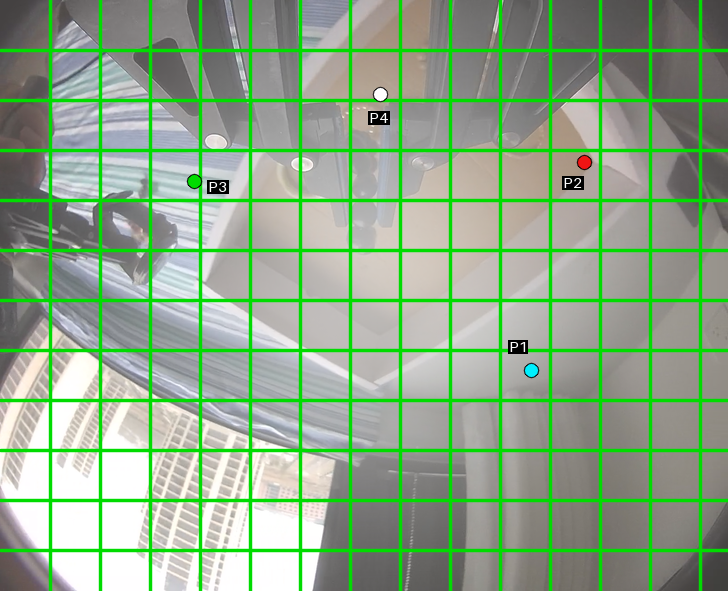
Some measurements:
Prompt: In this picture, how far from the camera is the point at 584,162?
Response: Approximately 9.6 in

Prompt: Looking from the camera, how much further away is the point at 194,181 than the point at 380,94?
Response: Approximately 3.1 in

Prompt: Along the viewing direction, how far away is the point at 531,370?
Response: Approximately 20.5 in

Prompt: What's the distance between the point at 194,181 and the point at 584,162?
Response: Approximately 20.6 in

